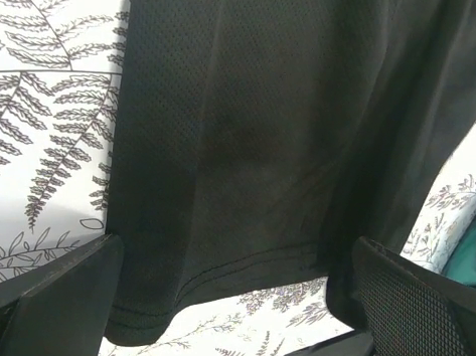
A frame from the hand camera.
Question: Quick one: lateral offset from the jaws to the black fabric at <302, 87> in cm? Number only. Positive means right.
Answer: 2.7

Question: By how much should the gripper move forward to bring its tips level with the black fabric at <302, 87> in cm? Number only.
Answer: 5.6

